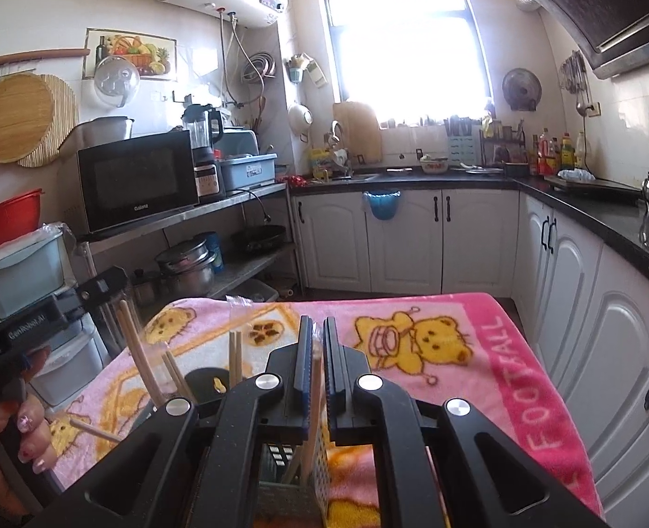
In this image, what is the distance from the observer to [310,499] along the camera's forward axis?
6.44 inches

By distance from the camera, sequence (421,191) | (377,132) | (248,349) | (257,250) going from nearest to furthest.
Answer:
(248,349) < (421,191) < (257,250) < (377,132)

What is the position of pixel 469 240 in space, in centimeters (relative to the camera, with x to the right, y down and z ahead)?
(74.3, -11.7, 132.8)

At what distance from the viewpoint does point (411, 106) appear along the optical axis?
1742 millimetres

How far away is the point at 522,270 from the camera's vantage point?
44.98 inches

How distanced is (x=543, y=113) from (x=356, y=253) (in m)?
1.600

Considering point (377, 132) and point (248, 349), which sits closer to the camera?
point (248, 349)

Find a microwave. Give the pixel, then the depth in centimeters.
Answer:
(138, 182), 71.9 centimeters

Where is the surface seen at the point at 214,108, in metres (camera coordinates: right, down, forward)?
(-0.476, -0.674, 1.043)

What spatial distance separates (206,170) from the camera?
1.065 meters

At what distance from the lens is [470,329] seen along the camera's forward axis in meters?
0.469

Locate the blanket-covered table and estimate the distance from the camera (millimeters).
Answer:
[483,368], 368 millimeters

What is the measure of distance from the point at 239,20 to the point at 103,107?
1.073m

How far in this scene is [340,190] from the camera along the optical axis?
1503 mm

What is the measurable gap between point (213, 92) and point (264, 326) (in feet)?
5.153

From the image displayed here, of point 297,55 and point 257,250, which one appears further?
point 297,55

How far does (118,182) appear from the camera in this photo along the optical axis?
670 mm

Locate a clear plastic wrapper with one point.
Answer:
[240,303]

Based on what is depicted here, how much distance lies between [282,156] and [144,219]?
1230 millimetres

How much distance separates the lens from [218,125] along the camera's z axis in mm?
1086
